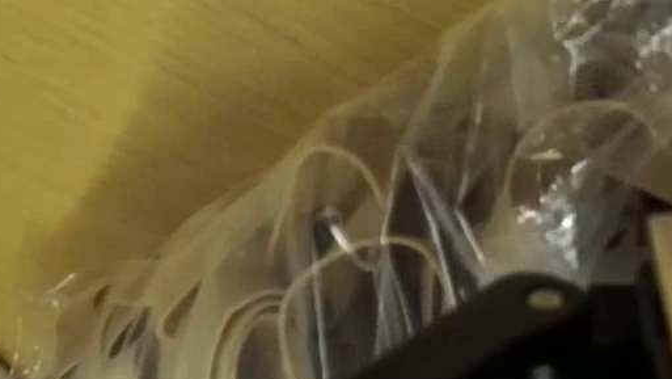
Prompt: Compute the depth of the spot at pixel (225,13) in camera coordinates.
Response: Approximately 291 millimetres.

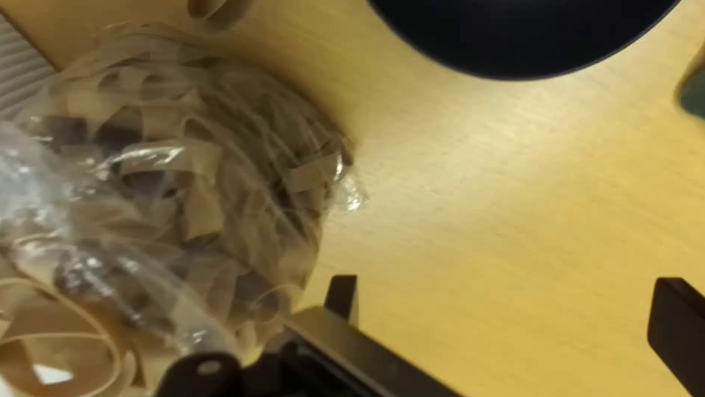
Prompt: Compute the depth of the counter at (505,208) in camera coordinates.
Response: Approximately 380 millimetres.

